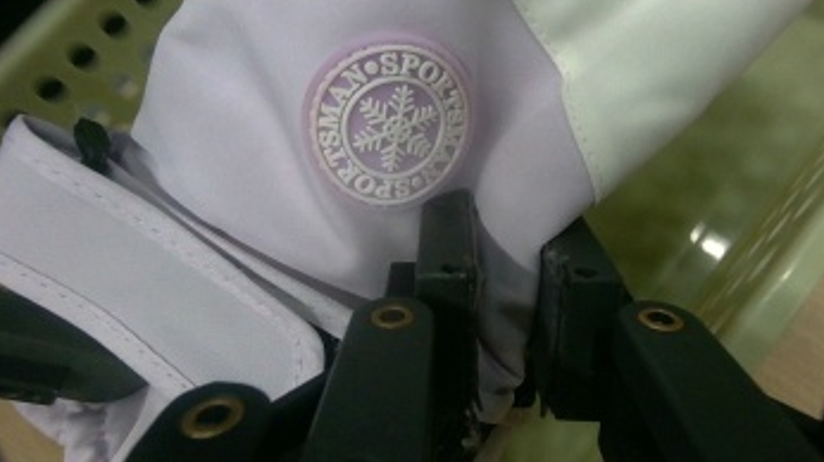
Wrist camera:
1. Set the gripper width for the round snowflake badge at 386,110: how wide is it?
Roughly 2.7 cm
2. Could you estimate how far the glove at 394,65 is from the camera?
Roughly 8.4 cm
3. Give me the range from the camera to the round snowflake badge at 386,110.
Roughly 8.6 cm
